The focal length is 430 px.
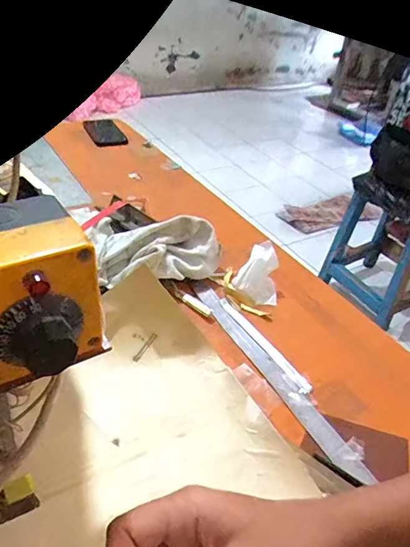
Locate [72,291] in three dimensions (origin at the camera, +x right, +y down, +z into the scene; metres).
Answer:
(-0.071, 0.010, 0.232)

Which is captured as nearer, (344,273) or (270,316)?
(270,316)

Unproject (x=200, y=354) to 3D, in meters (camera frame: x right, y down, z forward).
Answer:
(-0.005, 0.090, 0.485)

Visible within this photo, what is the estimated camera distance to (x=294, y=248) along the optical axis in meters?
2.393

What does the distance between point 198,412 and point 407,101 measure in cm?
131.5

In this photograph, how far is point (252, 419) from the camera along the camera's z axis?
0.426 metres

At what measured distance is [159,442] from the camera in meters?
0.420

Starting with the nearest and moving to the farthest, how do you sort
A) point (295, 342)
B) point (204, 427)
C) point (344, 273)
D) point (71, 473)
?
1. point (71, 473)
2. point (204, 427)
3. point (295, 342)
4. point (344, 273)

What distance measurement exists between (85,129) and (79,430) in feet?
2.756

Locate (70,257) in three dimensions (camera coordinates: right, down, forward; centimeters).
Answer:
(-6.9, -0.8, 22.3)

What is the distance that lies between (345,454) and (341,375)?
3.74 inches

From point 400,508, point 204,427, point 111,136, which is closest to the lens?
point 400,508

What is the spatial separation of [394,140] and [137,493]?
4.755 ft

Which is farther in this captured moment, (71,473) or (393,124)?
(393,124)

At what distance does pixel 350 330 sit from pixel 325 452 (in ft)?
0.619

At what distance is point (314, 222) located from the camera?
245.0cm

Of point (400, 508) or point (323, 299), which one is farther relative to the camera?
point (323, 299)

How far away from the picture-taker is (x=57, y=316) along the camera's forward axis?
22.7cm

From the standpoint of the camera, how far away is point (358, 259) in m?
2.007

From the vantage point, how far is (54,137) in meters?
1.034

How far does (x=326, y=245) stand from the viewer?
234.7 centimetres

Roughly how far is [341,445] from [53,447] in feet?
0.913

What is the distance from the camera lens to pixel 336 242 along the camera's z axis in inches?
71.50
